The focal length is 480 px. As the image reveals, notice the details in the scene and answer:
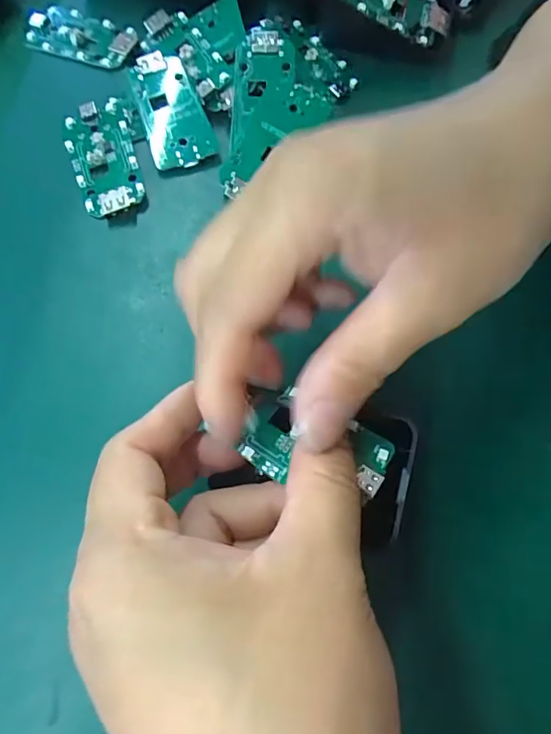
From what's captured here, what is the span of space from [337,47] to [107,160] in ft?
0.455

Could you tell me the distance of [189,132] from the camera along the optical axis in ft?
0.777

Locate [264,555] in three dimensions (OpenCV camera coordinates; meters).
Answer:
(-0.003, 0.044, 0.113)

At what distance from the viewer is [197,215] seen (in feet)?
0.749

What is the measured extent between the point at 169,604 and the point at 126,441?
51 mm

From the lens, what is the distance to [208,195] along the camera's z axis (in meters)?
0.232

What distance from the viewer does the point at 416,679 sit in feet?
0.576

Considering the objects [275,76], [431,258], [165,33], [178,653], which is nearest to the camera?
[178,653]

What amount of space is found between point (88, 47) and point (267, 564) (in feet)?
0.934

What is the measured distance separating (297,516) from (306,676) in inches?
1.48

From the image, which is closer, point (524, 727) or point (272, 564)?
point (272, 564)

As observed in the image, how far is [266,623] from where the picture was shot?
9.8 centimetres

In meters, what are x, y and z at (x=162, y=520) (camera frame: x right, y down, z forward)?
(-0.028, 0.038, 0.119)

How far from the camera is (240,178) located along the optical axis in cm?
22.5

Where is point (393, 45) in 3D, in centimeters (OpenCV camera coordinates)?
(6.1, -16.7, 25.1)

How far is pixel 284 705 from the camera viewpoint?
3.47 inches

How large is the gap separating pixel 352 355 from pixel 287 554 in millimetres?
54

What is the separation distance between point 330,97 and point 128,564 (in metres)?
0.243

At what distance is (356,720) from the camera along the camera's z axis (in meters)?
0.089

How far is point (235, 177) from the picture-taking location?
0.739ft

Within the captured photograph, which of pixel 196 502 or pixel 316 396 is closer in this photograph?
pixel 316 396

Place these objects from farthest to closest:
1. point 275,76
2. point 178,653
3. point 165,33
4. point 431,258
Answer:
point 165,33 → point 275,76 → point 431,258 → point 178,653
